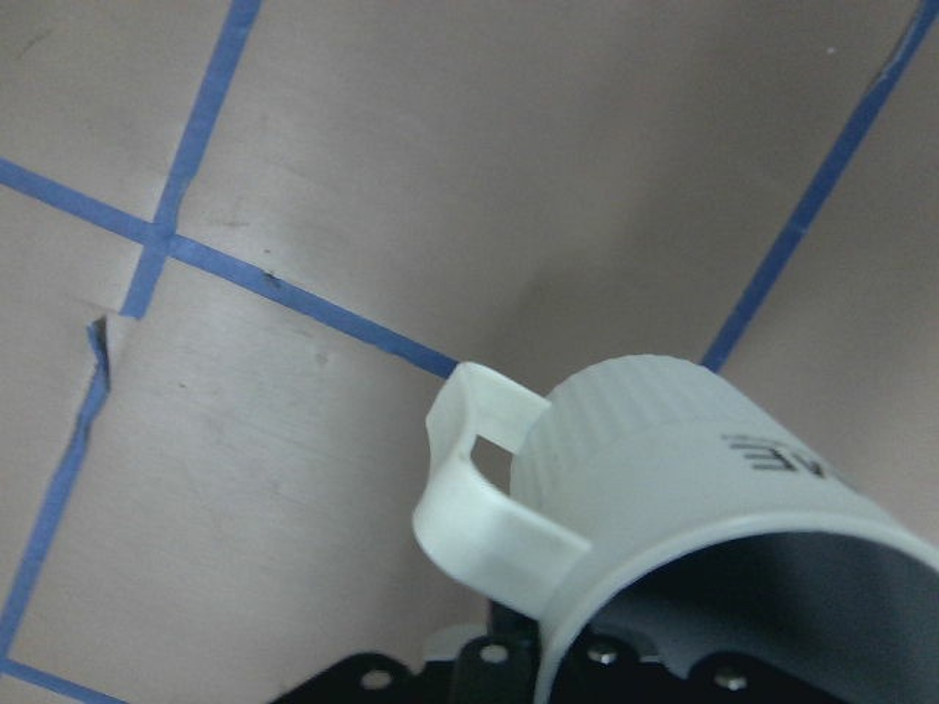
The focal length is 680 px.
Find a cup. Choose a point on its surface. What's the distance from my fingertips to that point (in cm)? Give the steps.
Where the fingertips would meet: at (526, 598), depth ≈ 16.0 cm
Cup: at (663, 514), depth ≈ 11.7 cm
Forward = object depth - fingertip depth = 11.7 - 16.0 = -4.3 cm
Right of the fingertips ≈ 2.0 cm
Down from the fingertips ≈ -3.0 cm
Straight-line distance = √(forward² + right² + down²) = √((-4.3)² + 2.0² + (-3.0)²) = 5.6 cm
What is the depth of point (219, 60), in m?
0.265
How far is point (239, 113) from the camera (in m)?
0.271
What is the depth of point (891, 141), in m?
0.282
